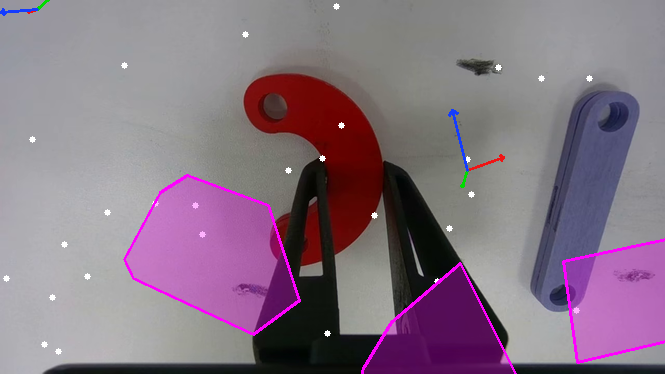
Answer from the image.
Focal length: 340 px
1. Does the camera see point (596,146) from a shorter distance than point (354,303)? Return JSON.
{"answer": true}
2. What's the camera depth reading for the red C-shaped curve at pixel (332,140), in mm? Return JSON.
{"answer_mm": 111}
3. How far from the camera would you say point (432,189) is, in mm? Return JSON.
{"answer_mm": 131}
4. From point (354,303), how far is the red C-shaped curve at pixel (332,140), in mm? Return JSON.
{"answer_mm": 76}
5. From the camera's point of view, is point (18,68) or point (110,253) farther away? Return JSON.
{"answer": "point (110,253)"}
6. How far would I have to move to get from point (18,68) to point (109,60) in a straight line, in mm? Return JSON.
{"answer_mm": 33}
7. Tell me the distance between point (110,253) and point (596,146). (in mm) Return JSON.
{"answer_mm": 193}
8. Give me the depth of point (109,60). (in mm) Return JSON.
{"answer_mm": 118}
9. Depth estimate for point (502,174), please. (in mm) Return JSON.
{"answer_mm": 129}
